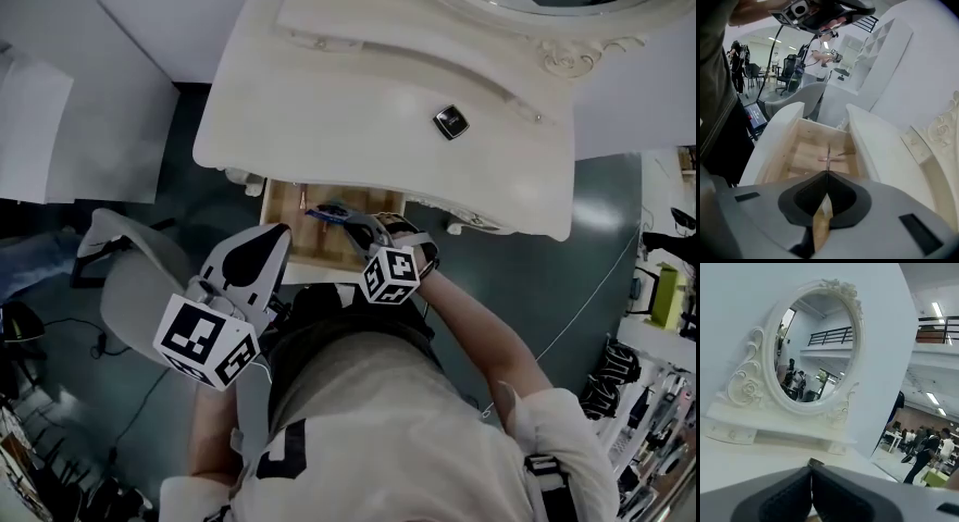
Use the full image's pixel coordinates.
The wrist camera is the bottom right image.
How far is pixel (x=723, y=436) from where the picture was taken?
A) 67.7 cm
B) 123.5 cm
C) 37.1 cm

C

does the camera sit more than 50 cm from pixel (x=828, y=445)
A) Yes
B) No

A

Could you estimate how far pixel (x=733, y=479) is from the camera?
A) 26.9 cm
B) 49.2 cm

A

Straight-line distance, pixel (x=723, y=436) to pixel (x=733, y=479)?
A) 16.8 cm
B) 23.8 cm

A

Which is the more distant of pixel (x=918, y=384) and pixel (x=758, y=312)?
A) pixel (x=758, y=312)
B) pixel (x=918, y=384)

B

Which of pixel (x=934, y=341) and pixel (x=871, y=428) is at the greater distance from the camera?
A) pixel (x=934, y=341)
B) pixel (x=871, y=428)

A

